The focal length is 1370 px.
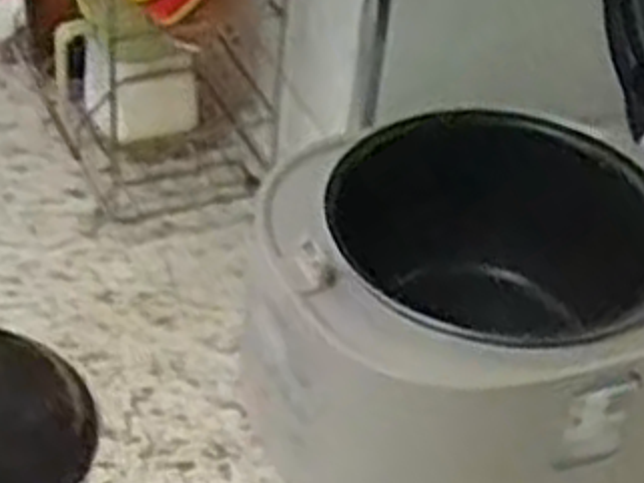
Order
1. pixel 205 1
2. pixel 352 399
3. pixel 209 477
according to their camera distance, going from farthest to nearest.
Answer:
pixel 205 1
pixel 209 477
pixel 352 399

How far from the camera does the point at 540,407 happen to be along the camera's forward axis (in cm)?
71.8

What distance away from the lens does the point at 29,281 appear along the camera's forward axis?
0.974 metres

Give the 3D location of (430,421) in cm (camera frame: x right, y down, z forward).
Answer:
(5.8, 9.6, 72.3)

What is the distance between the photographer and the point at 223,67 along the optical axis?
97.9 centimetres

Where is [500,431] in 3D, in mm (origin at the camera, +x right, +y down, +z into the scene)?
(95, 102, 727)

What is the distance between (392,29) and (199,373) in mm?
257

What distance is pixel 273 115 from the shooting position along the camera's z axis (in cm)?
99.8

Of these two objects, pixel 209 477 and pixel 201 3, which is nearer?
pixel 209 477

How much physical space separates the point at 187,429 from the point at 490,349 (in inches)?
9.27

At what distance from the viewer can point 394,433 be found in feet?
2.409

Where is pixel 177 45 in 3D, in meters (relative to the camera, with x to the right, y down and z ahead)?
(-0.098, -0.133, 0.943)

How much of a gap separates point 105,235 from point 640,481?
431mm

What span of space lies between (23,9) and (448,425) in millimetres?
586

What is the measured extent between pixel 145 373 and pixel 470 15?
1.039 feet

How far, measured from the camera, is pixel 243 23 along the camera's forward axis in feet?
3.095

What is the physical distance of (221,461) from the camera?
84.0 centimetres

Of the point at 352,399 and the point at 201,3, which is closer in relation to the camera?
the point at 352,399

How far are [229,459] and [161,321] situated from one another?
13.6cm

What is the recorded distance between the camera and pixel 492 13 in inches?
35.64

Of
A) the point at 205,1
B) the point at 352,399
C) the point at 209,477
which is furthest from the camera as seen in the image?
the point at 205,1

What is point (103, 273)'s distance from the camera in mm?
981
